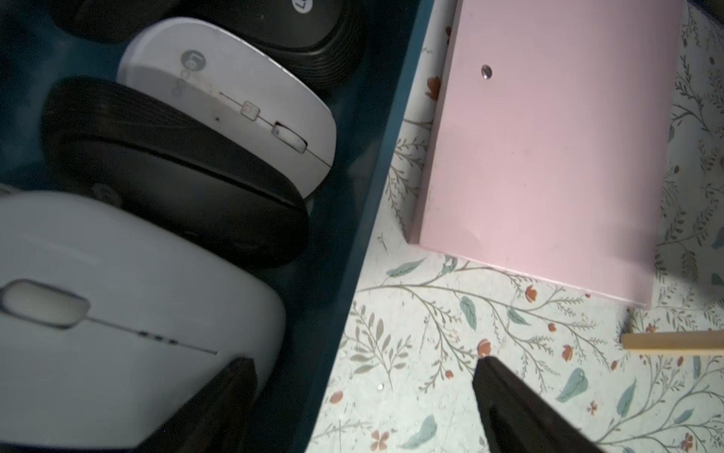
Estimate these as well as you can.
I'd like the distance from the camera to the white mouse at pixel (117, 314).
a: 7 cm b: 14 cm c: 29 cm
a
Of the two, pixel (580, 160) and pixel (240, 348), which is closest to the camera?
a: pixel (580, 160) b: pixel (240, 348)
b
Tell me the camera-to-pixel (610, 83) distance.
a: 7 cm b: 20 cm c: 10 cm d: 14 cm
b
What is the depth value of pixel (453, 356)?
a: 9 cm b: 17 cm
b
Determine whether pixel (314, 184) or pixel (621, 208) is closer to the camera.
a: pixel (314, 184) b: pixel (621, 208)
a
